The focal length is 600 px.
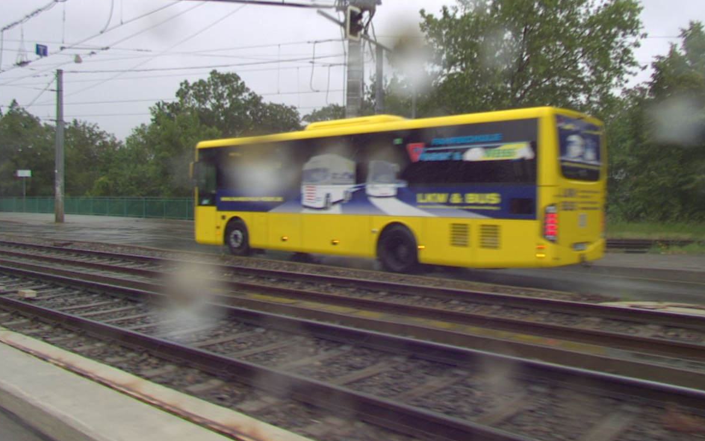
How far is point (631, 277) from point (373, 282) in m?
4.26

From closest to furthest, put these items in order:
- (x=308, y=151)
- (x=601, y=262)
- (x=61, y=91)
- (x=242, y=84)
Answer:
(x=601, y=262) → (x=308, y=151) → (x=61, y=91) → (x=242, y=84)

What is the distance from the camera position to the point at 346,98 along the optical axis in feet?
62.3

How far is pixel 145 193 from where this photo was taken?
55.4 m

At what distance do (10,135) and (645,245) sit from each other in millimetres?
60170

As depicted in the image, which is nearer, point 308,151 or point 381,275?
point 381,275

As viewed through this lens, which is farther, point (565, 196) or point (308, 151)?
point (308, 151)

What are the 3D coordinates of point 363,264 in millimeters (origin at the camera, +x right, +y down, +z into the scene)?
(238, 917, 12817)

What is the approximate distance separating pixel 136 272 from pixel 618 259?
8.82 m

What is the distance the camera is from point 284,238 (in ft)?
46.7

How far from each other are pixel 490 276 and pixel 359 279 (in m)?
2.54

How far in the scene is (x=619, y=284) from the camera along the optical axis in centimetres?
929

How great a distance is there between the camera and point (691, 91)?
28.1 meters

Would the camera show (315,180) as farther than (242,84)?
No

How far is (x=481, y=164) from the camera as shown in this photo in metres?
10.7

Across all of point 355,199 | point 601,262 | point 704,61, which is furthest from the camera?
point 704,61

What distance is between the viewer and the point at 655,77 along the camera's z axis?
30.0 m

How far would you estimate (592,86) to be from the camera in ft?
97.6

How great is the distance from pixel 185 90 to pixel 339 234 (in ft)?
170

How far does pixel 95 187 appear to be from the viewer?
187 ft

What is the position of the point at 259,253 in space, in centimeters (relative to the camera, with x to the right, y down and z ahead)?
(-228, 79, 1496)

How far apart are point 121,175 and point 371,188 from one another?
50291 mm

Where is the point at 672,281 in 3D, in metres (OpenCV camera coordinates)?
(5.92, 1.10, 11.07)
